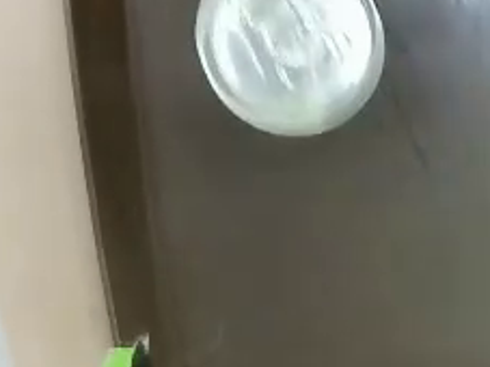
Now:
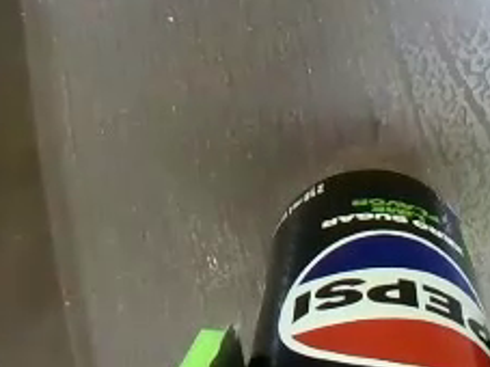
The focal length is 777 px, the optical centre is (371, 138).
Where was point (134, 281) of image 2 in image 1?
[169, 44]
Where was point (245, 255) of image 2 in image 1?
hidden
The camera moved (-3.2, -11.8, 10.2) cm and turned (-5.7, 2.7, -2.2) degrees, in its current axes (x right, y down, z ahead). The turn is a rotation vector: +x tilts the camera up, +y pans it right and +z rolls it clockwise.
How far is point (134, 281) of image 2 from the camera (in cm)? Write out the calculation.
Same point in image 1: (169, 44)
Lens distortion: too large to triangulate
Depth by eye ≈ 21.6 cm
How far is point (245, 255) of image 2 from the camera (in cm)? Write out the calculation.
Same point in image 1: hidden, so can't triangulate
Depth by eye ≈ 21.3 cm
